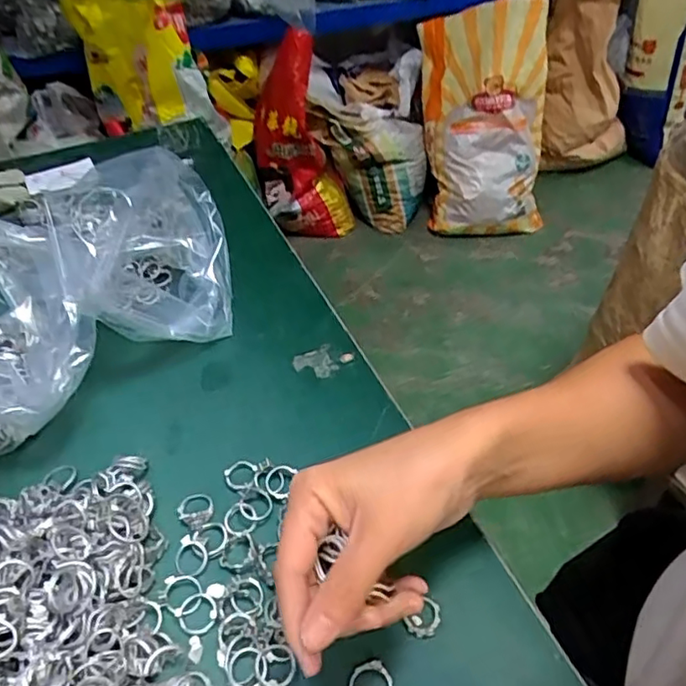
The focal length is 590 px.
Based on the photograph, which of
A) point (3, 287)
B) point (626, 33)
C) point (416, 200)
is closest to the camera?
point (3, 287)

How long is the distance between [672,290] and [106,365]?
2.483ft

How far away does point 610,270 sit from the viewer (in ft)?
5.665

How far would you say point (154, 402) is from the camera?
0.445m

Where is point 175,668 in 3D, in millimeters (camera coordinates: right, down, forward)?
(-86, 167, 305)

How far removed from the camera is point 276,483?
1.261ft

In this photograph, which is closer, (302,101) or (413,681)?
(413,681)

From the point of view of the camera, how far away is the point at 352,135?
177.4cm

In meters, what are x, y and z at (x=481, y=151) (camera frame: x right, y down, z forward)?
(0.404, -0.558, 1.733)

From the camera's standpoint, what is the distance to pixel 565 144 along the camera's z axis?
201.3 centimetres

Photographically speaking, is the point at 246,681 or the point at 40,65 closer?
the point at 246,681

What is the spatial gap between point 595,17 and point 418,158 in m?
0.648

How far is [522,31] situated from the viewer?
1.581 metres

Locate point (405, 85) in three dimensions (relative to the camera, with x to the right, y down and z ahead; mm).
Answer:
(209, -860, 1990)

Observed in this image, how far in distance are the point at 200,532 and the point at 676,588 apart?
11.48 inches

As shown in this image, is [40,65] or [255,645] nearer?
[255,645]

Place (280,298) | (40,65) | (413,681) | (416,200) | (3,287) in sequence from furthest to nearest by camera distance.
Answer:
1. (416,200)
2. (40,65)
3. (280,298)
4. (3,287)
5. (413,681)

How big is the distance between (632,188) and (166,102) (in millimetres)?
1521

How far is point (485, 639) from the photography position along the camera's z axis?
1.038 ft

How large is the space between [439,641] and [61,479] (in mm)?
257

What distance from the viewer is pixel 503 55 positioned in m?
1.619

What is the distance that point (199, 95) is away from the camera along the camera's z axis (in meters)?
1.530

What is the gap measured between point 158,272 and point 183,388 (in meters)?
0.137
